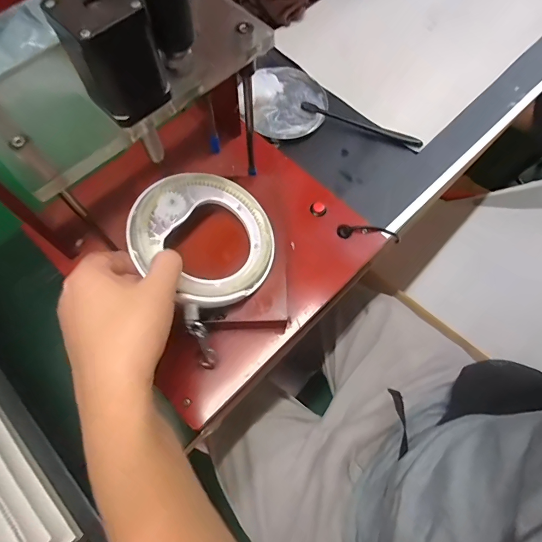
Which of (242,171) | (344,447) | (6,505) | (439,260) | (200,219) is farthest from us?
(439,260)

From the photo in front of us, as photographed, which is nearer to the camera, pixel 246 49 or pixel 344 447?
pixel 246 49

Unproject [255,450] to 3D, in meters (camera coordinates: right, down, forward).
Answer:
(-0.022, 0.252, 0.521)

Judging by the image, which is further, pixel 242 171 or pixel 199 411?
pixel 242 171

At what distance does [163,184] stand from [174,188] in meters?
0.010

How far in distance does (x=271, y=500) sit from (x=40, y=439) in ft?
0.975

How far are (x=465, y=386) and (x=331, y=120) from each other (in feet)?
1.330

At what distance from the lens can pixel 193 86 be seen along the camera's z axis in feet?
0.866

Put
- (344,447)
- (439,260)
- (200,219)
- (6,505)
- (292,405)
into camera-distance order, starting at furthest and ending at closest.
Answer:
(439,260) > (292,405) > (344,447) > (200,219) > (6,505)

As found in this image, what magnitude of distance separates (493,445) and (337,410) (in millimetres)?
245

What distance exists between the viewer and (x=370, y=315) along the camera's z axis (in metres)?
0.629

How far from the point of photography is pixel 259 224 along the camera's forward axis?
0.368m

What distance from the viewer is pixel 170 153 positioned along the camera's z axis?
0.461m

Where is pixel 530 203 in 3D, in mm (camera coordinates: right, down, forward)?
(661, -172, 946)

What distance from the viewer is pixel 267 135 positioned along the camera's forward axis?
515 millimetres

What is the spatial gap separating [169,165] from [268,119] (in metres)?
0.165

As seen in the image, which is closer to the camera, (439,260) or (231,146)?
(231,146)

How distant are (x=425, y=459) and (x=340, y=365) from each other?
21.9 centimetres

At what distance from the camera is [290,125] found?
0.528 meters

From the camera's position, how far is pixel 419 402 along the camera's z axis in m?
0.527

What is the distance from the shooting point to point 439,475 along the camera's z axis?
36.9cm

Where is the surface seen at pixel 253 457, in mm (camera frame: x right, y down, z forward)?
(-24, 259, 518)

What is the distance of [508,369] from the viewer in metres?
0.504
